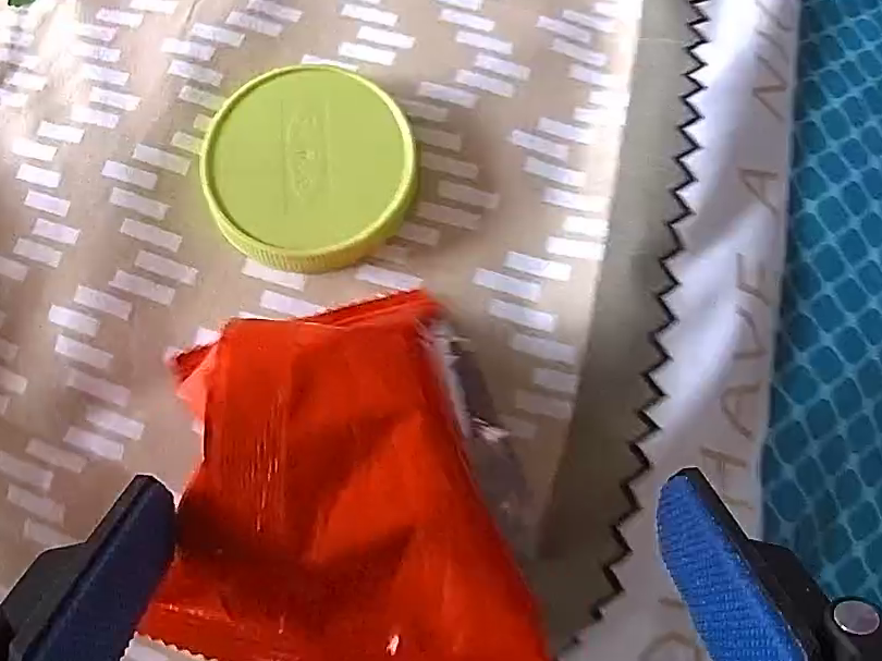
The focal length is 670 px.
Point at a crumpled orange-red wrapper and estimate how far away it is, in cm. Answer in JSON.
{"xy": [341, 493], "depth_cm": 11.1}
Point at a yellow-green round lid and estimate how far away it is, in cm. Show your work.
Location: (308, 166)
Endpoints: (206, 203), (413, 134)
Apparent size = sqrt((413 - 206)^2 + (203 - 134)^2) = 218 px
Actual size ≈ 5.4 cm
Depth = focal length * actual size / apparent size = 670 * 5.4 / 218 = 16.6 cm
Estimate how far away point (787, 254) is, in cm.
17.6
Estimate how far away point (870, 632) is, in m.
0.063
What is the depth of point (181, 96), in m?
0.172
